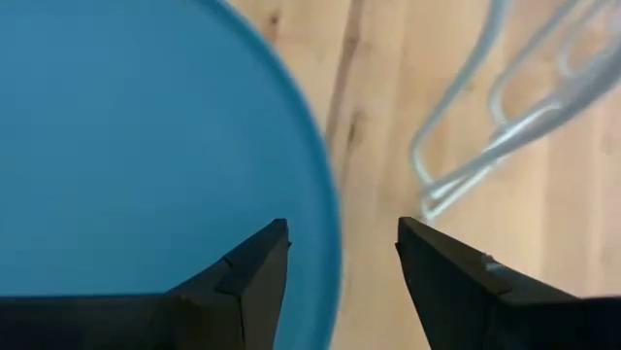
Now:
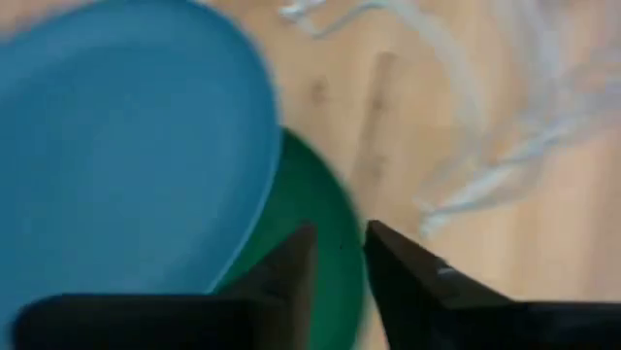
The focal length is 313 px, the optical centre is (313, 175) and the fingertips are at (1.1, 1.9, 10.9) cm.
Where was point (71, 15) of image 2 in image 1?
out of view
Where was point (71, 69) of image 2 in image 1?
out of view
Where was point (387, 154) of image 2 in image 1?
[366, 109]
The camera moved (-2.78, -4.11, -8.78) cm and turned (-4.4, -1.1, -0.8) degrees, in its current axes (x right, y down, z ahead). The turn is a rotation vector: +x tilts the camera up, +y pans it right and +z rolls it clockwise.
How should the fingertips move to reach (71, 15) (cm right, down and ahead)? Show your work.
In image 1: out of view, so can't triangulate
Depth by eye ≈ 21.3 cm
Right of the camera ≈ -16.7 cm
Down from the camera ≈ -11.1 cm
Offset = (right, down, depth) - fingertips = (-16.7, -11.1, 21.3) - (1.1, 1.9, 10.9) = (-17.8, -13.0, 10.4) cm
Between the fingers? no
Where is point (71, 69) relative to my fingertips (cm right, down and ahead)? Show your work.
In image 1: out of view, so can't triangulate
Depth by eye ≈ 21.7 cm
Right of the camera ≈ -17.0 cm
Down from the camera ≈ -7.5 cm
Offset = (right, down, depth) - fingertips = (-17.0, -7.5, 21.7) - (1.1, 1.9, 10.9) = (-18.1, -9.4, 10.8) cm
Between the fingers? no
